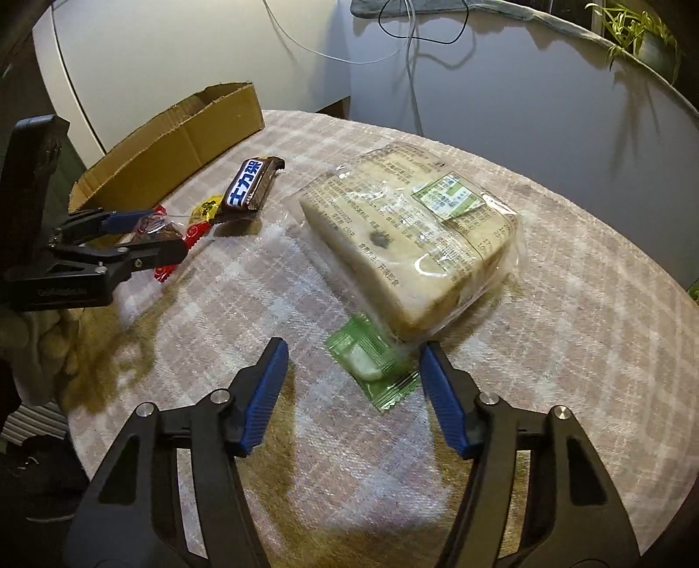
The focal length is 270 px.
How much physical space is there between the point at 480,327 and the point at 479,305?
0.50 inches

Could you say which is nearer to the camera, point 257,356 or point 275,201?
point 257,356

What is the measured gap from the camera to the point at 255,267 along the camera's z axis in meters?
0.164

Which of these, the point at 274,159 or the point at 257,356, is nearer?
the point at 257,356

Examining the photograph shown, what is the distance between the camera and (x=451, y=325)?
5.10 inches

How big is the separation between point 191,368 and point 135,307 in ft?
0.267

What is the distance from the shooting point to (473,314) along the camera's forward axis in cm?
13.1

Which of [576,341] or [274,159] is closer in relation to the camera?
[576,341]

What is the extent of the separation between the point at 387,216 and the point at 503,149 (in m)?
0.561

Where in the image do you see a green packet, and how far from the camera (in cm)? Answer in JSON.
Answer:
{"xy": [371, 361], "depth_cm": 12.0}

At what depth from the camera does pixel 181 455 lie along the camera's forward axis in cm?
9.7

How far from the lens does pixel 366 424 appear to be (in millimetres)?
107

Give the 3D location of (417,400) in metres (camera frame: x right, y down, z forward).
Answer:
(0.030, 0.056, 0.111)

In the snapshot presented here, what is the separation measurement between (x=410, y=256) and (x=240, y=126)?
27.1 cm

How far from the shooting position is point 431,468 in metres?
0.091

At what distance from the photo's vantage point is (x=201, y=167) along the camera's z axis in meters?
0.255

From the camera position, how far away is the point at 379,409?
0.361ft

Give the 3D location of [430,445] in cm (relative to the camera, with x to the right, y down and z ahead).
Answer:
(3.5, 7.4, 9.8)
